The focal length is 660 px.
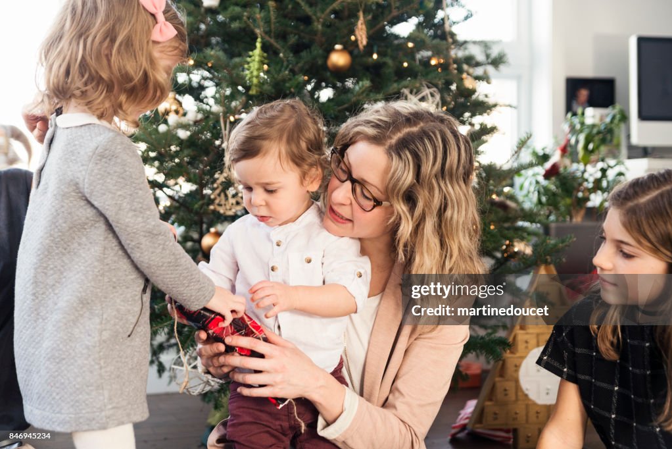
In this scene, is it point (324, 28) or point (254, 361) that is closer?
point (254, 361)

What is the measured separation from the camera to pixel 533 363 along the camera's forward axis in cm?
247

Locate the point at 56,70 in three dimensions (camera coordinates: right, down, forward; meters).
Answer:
(-0.46, -0.25, 1.09)

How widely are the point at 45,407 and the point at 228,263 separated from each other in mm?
493

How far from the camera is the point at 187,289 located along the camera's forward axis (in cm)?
107

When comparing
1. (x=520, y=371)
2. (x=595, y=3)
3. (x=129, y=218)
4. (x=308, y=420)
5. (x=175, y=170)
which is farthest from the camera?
(x=595, y=3)

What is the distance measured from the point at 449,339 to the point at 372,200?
33cm

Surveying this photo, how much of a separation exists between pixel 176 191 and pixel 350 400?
4.05 ft

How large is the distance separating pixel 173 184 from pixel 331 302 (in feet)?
3.64

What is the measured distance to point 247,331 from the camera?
3.90 ft

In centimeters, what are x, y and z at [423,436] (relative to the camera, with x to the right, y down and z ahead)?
(18, 44, 137)

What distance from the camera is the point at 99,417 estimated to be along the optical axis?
1.03m

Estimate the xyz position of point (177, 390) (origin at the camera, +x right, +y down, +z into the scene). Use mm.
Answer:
(-779, 814, 3259)

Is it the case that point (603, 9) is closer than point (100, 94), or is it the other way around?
point (100, 94)

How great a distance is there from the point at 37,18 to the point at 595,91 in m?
3.31

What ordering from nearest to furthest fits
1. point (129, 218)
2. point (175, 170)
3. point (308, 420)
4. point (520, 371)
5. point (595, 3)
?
1. point (129, 218)
2. point (308, 420)
3. point (175, 170)
4. point (520, 371)
5. point (595, 3)

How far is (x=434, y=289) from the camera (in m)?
1.35

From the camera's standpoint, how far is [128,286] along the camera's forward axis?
3.53ft

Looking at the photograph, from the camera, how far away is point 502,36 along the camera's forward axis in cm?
446

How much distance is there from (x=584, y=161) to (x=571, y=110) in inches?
23.7

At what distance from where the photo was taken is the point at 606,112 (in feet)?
14.0

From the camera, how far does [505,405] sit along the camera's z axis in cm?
246

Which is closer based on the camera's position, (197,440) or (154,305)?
(154,305)
